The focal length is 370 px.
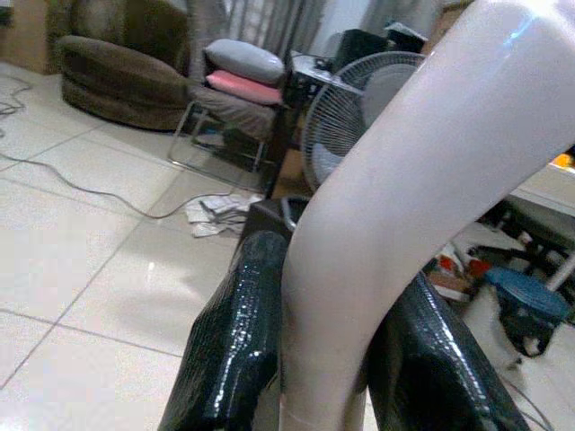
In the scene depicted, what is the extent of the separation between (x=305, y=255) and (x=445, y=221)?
24 millimetres

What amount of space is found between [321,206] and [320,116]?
0.865 m

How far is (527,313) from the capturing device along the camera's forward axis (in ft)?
3.536

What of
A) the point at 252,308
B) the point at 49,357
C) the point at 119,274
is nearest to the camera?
the point at 252,308

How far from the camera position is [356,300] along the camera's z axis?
0.205 ft

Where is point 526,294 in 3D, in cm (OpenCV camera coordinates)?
(74.6, 25.1, 112.6)

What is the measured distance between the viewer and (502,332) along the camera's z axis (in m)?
1.125

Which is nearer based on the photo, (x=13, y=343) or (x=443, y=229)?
(x=443, y=229)

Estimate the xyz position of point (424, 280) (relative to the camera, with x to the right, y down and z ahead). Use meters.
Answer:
(0.026, 0.013, 0.069)

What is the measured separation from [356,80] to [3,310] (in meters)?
0.976

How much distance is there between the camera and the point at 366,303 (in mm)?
63

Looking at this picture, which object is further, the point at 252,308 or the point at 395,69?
the point at 395,69

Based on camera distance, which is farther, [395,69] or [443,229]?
[395,69]

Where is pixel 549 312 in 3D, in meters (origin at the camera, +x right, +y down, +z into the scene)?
(0.774, 0.291, 1.069)

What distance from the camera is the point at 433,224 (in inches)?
2.33

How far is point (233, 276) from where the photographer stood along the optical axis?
0.215ft

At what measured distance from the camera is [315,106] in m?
0.879

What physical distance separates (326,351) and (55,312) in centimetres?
99.8

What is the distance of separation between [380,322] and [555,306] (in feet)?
4.392

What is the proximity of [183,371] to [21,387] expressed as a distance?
894 mm

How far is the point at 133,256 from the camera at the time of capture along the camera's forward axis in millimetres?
1099

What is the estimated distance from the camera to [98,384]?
2.507ft

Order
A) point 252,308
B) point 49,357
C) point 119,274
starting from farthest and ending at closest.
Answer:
point 119,274
point 49,357
point 252,308
